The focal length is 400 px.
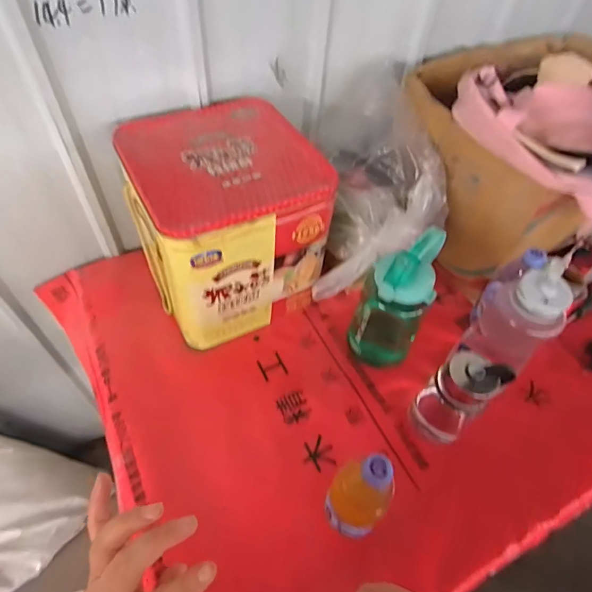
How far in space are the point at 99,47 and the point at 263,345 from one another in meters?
0.520

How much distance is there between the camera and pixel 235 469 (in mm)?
595

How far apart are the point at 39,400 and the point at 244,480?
2.842 ft

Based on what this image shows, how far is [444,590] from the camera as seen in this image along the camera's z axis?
0.521m

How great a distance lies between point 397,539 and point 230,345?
1.292 feet

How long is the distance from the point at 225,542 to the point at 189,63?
0.712 meters

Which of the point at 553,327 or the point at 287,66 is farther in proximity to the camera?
the point at 287,66

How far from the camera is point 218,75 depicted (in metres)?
0.689

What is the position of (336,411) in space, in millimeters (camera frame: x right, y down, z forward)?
(67, 191, 671)

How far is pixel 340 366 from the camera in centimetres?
72.7

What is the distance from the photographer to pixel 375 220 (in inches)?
26.48

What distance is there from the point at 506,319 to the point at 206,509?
0.504 metres

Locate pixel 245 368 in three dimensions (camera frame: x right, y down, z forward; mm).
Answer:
(-87, 124, 696)

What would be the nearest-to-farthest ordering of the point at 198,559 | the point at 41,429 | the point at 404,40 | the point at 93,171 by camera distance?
1. the point at 198,559
2. the point at 93,171
3. the point at 404,40
4. the point at 41,429

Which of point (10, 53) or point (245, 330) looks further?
point (245, 330)

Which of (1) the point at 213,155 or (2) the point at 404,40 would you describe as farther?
(2) the point at 404,40

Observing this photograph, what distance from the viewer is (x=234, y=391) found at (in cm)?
66.1

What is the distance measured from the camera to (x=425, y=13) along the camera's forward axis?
29.78 inches

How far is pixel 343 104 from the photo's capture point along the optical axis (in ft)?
2.703

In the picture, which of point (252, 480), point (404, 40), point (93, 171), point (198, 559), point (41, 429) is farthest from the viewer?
point (41, 429)

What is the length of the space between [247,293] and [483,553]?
0.502 meters

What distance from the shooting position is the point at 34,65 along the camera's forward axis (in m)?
0.555

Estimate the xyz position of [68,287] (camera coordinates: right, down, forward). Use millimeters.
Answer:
(-457, -18, 813)
